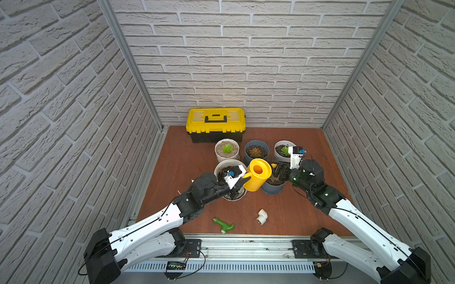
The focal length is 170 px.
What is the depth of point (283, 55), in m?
0.88
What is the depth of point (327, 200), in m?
0.54
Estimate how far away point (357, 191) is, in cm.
93.6
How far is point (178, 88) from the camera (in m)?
1.03
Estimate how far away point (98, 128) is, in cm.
68.8
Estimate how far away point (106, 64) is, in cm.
72.9
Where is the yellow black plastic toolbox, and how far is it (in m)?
(204, 125), 1.017 m
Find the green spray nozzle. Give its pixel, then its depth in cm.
(225, 228), 79.9 cm
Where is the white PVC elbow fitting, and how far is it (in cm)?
(262, 216), 82.1 cm
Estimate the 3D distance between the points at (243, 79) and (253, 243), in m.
0.85
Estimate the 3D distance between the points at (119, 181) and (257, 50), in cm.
93.5
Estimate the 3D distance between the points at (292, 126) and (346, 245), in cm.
83.2
